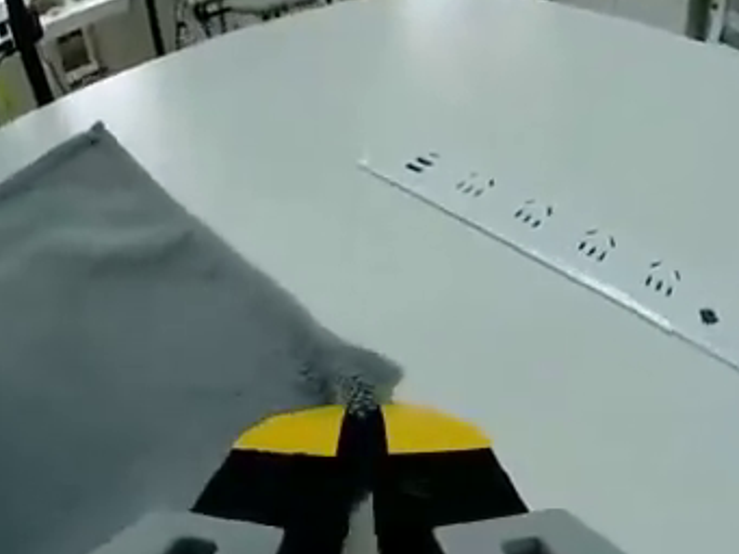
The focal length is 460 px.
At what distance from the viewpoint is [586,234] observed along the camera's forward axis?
231mm

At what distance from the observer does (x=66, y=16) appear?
1.401 meters

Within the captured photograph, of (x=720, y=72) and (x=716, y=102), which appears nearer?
(x=716, y=102)

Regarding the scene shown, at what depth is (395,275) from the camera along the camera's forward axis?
221mm

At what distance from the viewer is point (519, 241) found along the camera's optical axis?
231mm

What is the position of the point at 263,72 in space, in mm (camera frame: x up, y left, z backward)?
(220, 115, -450)

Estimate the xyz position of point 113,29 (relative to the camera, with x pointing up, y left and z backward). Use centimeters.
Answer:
(151.1, 162.9, -224.4)

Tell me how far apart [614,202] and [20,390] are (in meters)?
0.339

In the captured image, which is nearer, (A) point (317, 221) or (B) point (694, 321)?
(B) point (694, 321)

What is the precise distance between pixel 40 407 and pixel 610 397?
0.800 feet

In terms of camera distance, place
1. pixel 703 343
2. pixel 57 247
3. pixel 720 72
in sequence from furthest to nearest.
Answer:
1. pixel 720 72
2. pixel 57 247
3. pixel 703 343

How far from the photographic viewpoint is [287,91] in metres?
0.401

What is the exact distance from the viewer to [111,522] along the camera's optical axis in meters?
0.132

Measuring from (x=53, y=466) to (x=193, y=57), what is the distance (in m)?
0.550

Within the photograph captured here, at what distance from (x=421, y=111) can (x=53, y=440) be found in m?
0.335

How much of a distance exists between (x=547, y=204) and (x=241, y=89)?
1.053 ft

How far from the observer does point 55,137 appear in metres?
0.387

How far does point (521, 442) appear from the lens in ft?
0.510

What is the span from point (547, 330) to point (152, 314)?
0.596ft

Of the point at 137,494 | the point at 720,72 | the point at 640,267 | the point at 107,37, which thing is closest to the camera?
the point at 137,494

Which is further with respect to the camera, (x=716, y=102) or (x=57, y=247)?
(x=716, y=102)

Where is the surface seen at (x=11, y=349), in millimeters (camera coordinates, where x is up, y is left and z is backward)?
(-48, 184, -184)

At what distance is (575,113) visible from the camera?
333mm
